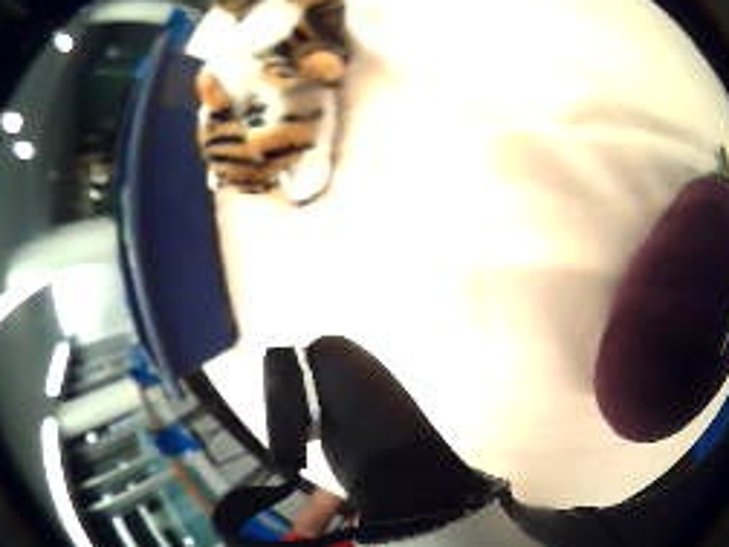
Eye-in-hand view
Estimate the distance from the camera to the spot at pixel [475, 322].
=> 0.125 metres.
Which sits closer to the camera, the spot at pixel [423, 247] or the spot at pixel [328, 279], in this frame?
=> The spot at pixel [423, 247].
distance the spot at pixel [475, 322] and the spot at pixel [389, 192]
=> 0.092 metres.
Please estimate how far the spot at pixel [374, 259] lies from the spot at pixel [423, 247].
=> 0.031 metres.
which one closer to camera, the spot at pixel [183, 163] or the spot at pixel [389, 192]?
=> The spot at pixel [389, 192].
